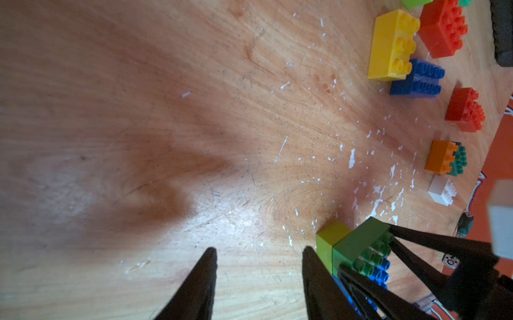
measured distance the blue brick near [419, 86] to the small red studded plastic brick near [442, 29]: 6.6 centimeters.
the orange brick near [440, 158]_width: 3.9 centimeters.
